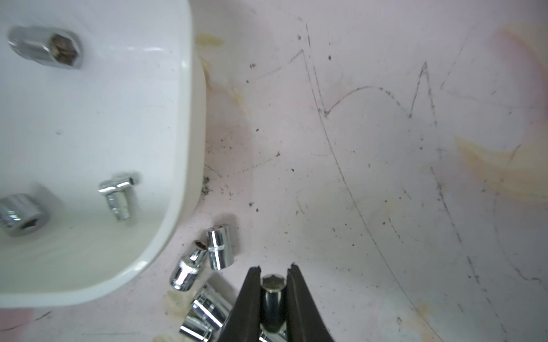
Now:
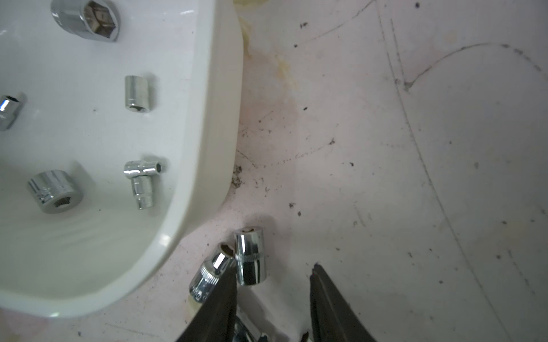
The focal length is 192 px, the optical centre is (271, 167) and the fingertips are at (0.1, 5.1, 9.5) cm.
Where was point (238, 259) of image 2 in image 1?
[211, 251]
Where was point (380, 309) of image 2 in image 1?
[317, 271]
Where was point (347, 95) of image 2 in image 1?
[286, 119]
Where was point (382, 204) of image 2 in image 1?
[314, 197]
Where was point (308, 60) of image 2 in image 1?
[258, 93]
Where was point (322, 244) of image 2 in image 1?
[274, 231]
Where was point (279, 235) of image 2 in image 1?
[242, 228]
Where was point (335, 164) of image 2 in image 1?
[281, 170]
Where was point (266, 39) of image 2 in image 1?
[223, 74]
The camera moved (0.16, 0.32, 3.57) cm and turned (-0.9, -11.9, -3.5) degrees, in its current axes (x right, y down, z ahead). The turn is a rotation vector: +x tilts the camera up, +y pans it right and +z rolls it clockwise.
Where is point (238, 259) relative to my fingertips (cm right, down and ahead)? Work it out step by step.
In image 1: (211, 251)
Lens distortion: small
Without the rotation = (211, 251) rotated by (0.9, 11.9, 3.5) degrees = (248, 241)
Parallax in y = 241 - 259 = -18 px
Pixels from centre = 241 - 167 = 74 px
Depth = (focal length · move down - pixels from centre · move ahead) / parallax = (192 · 0.32 - 74 · 3.57) / (-18) = (61.44 - 264.18) / (-18) = -202.74 / (-18) = 11.3 cm
Right of the camera ≈ -1.9 cm
Down from the camera ≈ 5.1 cm
Offset = (right, down, depth) - fingertips = (-1.9, 5.1, 11.3) - (0.1, 5.1, 9.5) = (-2.0, 0.0, 1.8) cm
Between the fingers? no
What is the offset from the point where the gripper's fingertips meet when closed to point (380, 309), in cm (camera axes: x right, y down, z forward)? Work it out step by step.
In image 1: (317, 271)
Lens distortion: small
Without the rotation = (317, 271) rotated by (0.9, 11.9, 3.5) degrees = (354, 278)
Parallax in y = 278 - 309 = -31 px
Pixels from centre = 278 - 167 = 111 px
Depth = (focal length · move down - pixels from centre · move ahead) / parallax = (192 · 0.32 - 111 · 3.57) / (-31) = (61.44 - 396.27) / (-31) = -334.83 / (-31) = 10.8 cm
Right of the camera ≈ 6.1 cm
Down from the camera ≈ 7.5 cm
Offset = (right, down, depth) - fingertips = (6.1, 7.5, 10.8) - (0.1, 5.1, 9.5) = (6.0, 2.4, 1.3) cm
Between the fingers? no
